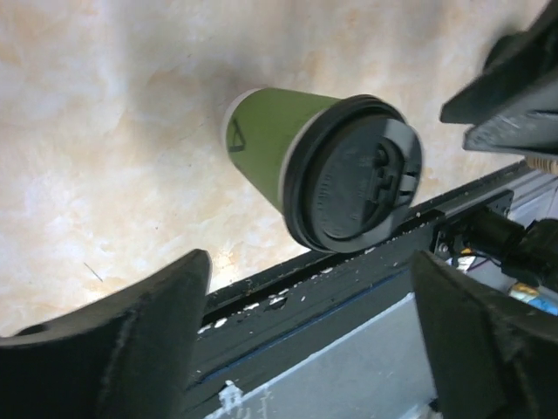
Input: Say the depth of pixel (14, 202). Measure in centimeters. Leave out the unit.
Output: 22.2
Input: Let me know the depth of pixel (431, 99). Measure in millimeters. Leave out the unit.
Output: 385
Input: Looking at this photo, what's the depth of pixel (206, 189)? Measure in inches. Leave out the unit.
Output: 11.2
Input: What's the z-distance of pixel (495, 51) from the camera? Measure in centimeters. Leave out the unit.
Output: 40.3
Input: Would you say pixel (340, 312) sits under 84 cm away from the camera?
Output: yes
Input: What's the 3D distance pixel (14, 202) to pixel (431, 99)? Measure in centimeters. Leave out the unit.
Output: 36.7
